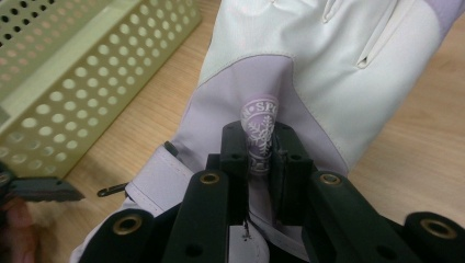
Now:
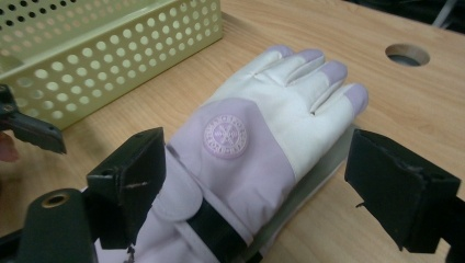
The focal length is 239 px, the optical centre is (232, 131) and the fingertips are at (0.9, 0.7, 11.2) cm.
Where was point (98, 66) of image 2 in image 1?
[85, 94]
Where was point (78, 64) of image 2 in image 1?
[63, 99]
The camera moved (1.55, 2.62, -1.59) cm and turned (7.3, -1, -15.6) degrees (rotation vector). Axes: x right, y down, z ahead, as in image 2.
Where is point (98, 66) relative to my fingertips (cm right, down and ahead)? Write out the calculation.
Same point in image 1: (85, 94)
Lens distortion: small
Without the rotation = (85, 94) rotated by (-7.3, 1, 15.6) degrees = (104, 88)
Disparity in y = 88 - 66 = 22 px
Pixels from centre = 88 - 131 = -43 px
Depth = (focal length * move down - pixels from centre * move ahead) / disparity = (239 * 2.62 - (-43) * (-1.59)) / 22 = (626.18 - 68.37) / 22 = 557.81 / 22 = 25.4 cm
Right of the camera ~ -14.4 cm
Down from the camera ~ -7.0 cm
From the fingertips = (right, down, depth) - fingertips = (-14.4, -7.0, 25.4) - (0.9, 0.7, 11.2) = (-15.3, -7.7, 14.2) cm
Between the fingers? no
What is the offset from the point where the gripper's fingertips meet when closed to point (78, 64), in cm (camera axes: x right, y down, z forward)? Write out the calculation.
Same point in image 1: (63, 99)
Lens distortion: small
Without the rotation = (63, 99) rotated by (-7.3, 1, 15.6) degrees = (83, 87)
Disparity in y = 87 - 64 = 23 px
Pixels from centre = 87 - 131 = -44 px
Depth = (focal length * move down - pixels from centre * move ahead) / disparity = (239 * 2.62 - (-44) * (-1.59)) / 23 = (626.18 - 69.96) / 23 = 556.22 / 23 = 24.2 cm
Right of the camera ~ -15.7 cm
Down from the camera ~ -6.9 cm
From the fingertips = (right, down, depth) - fingertips = (-15.7, -6.9, 24.2) - (0.9, 0.7, 11.2) = (-16.6, -7.6, 13.0) cm
Between the fingers? no
